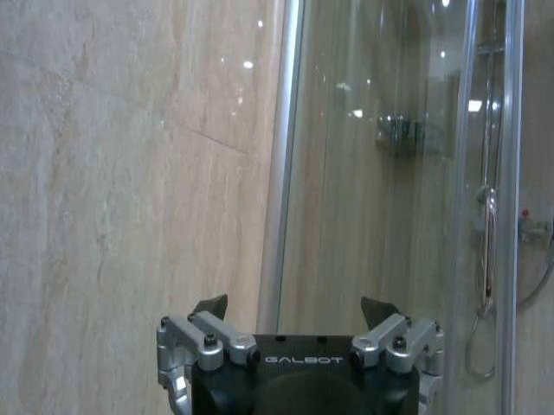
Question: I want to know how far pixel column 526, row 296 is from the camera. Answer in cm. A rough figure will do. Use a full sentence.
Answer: The camera sees pixel column 526, row 296 at a depth of 100 cm.

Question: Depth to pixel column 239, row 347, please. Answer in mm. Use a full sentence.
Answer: Relative to the camera, pixel column 239, row 347 sits at a depth of 120 mm.

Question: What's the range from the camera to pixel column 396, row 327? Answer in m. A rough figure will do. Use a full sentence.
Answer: Relative to the camera, pixel column 396, row 327 sits at a depth of 0.13 m.

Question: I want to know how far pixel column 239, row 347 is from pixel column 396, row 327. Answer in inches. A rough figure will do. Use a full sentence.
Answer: distance from pixel column 239, row 347 to pixel column 396, row 327 is roughly 3 in

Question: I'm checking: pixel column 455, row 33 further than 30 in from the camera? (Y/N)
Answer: N

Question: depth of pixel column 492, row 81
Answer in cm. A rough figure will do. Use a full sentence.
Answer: Pixel column 492, row 81 has a depth from the camera of 46 cm.

